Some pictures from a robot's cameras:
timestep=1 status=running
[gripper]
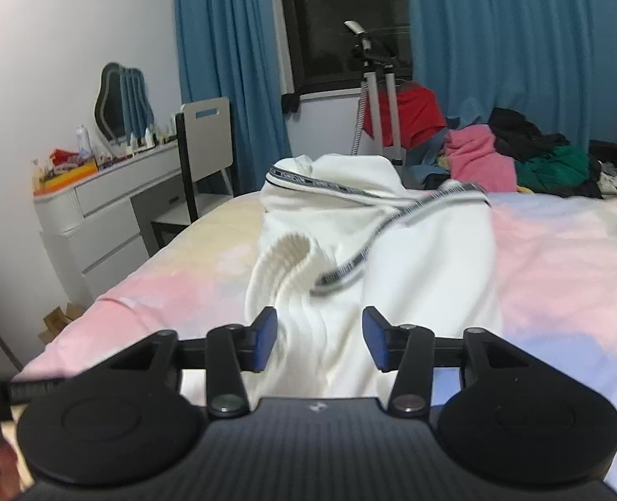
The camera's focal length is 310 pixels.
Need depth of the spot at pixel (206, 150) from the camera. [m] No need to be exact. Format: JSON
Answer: {"result_m": 1.4}
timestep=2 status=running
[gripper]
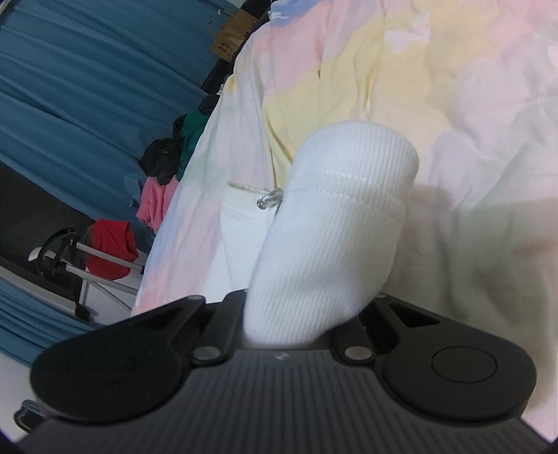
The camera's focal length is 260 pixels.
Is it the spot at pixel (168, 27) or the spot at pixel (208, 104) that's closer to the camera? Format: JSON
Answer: {"result": "spot at pixel (208, 104)"}
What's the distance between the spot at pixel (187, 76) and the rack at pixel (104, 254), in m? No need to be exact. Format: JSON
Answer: {"result_m": 1.1}
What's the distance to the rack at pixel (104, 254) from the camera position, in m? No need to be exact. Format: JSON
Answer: {"result_m": 1.0}
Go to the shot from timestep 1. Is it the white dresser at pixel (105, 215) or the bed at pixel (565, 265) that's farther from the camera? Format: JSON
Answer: {"result": "white dresser"}
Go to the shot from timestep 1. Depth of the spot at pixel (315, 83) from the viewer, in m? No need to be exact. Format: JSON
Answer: {"result_m": 1.7}
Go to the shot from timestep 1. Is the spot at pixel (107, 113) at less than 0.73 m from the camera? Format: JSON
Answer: {"result": false}
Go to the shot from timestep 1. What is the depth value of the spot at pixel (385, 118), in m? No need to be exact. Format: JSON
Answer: {"result_m": 1.2}
